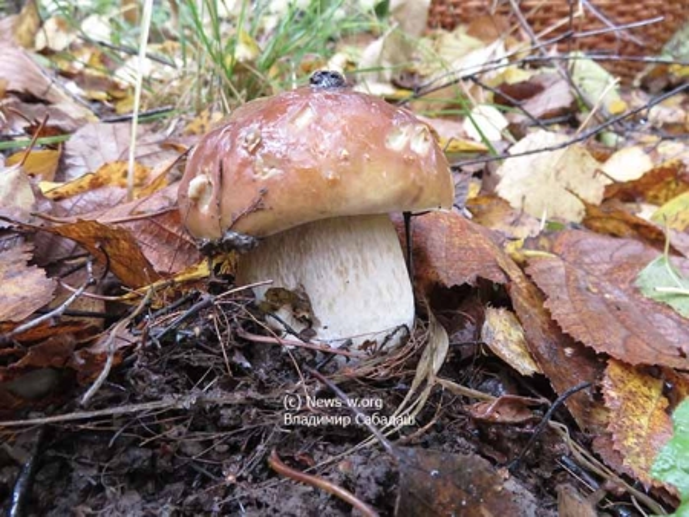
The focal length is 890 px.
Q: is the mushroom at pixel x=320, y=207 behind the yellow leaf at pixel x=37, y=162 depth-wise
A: No
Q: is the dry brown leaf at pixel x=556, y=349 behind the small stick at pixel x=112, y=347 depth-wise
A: Yes
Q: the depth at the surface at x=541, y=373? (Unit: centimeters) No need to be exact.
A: Maybe 34 cm.
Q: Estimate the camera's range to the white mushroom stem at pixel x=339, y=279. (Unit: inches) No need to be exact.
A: Close to 13 in.
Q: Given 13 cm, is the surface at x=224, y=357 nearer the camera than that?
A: No
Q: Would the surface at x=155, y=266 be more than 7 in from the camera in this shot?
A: Yes
